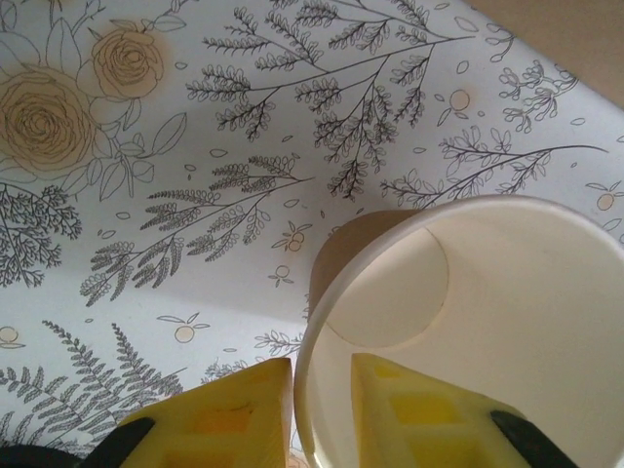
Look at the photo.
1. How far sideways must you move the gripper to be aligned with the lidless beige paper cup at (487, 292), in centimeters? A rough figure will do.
Lining my fingers up with the lidless beige paper cup at (487, 292) takes a sideways move of 6 centimeters right.
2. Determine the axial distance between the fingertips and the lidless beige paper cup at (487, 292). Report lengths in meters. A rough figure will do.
Only counting the approach direction, the lidless beige paper cup at (487, 292) is forward of the fingertip plane by 0.05 meters.
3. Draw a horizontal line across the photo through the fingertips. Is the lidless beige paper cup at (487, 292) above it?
Yes.
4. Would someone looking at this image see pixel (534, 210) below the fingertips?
No.
